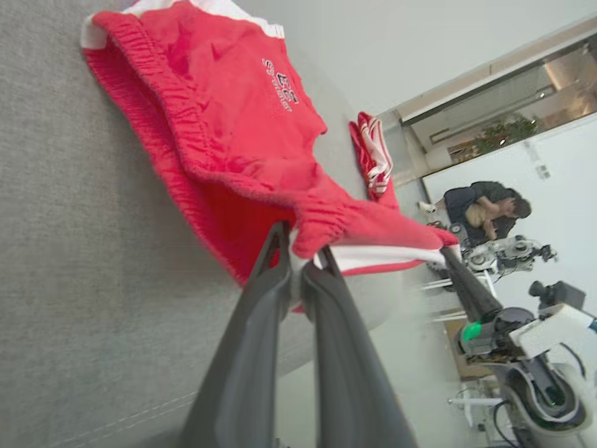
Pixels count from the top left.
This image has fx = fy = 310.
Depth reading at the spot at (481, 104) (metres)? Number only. 4.07
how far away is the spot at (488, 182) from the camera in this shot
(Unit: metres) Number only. 3.38
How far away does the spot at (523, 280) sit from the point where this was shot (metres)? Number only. 3.03
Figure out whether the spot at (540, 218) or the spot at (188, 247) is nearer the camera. spot at (188, 247)
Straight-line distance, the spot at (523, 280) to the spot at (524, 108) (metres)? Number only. 2.25
